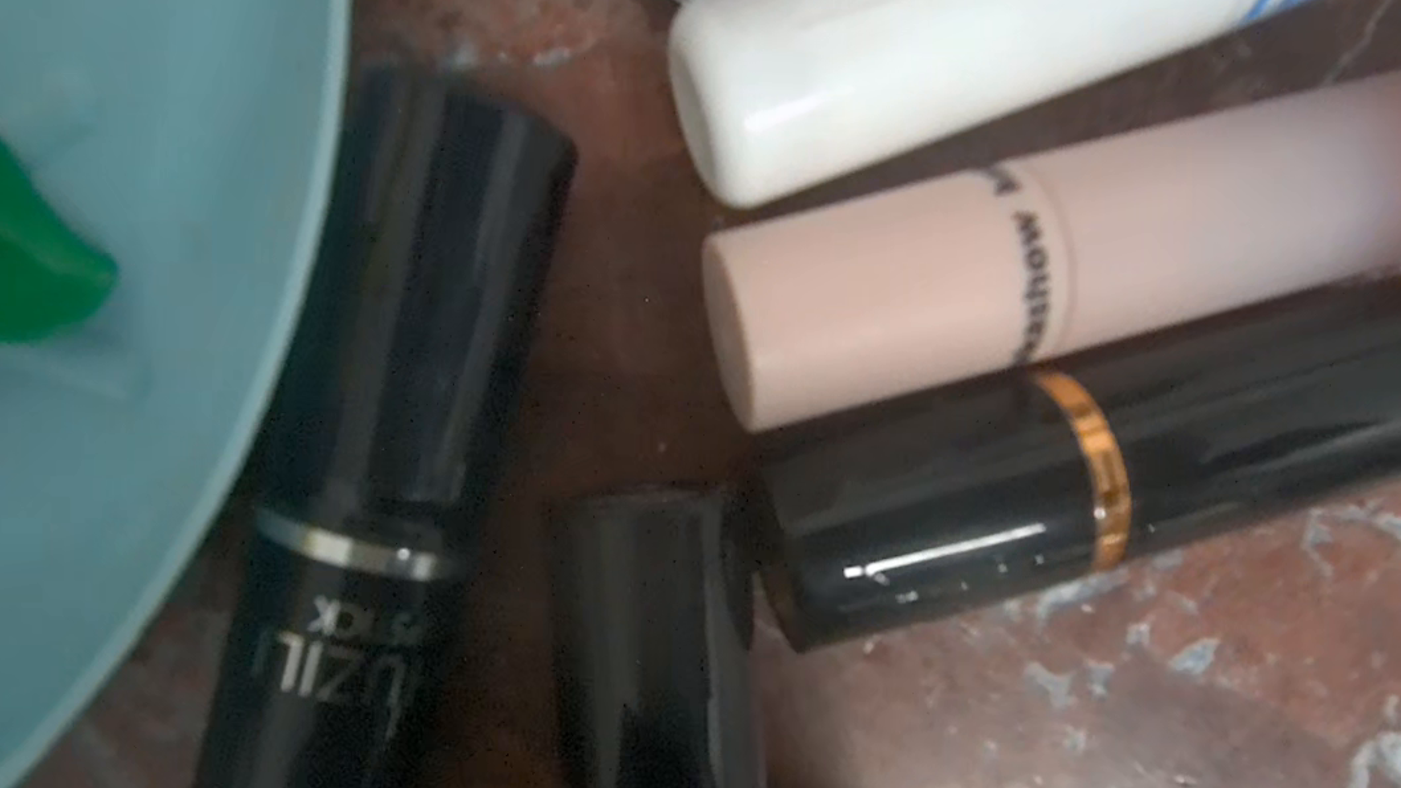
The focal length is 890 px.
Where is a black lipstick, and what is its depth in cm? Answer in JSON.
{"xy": [453, 175], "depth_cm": 7.8}
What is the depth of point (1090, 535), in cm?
8.4
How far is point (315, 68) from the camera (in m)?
0.076
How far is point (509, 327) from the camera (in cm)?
7.9
